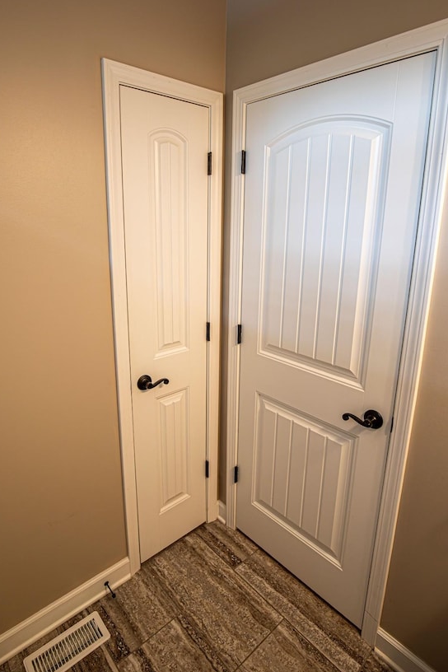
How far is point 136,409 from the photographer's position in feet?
5.56

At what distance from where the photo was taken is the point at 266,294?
169 cm

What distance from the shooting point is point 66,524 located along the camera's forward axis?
1598 millimetres

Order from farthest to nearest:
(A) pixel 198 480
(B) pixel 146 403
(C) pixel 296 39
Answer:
(A) pixel 198 480 > (B) pixel 146 403 > (C) pixel 296 39

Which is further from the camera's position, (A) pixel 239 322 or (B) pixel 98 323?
(A) pixel 239 322

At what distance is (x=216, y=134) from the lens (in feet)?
5.42

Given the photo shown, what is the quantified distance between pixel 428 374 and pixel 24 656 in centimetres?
187

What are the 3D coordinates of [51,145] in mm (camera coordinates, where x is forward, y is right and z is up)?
(1223, -589, 652)

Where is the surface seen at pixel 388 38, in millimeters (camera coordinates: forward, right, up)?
(1130, 511, 929)

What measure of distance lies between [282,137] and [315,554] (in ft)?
5.97

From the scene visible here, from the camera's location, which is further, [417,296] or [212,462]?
[212,462]

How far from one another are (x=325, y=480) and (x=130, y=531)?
949mm

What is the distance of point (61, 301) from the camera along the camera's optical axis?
1366mm

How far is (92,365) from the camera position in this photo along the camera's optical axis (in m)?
1.51

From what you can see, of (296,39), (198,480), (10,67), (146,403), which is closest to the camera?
(10,67)

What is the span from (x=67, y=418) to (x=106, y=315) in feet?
1.44

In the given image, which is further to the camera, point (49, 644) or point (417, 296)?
point (49, 644)

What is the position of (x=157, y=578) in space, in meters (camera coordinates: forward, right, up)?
(1.87, -0.32, -1.17)

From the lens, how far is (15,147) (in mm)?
1154

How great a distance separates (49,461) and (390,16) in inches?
76.5

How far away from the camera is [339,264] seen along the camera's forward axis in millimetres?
1395

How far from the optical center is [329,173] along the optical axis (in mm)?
1356

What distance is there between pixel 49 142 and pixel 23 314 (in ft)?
1.94
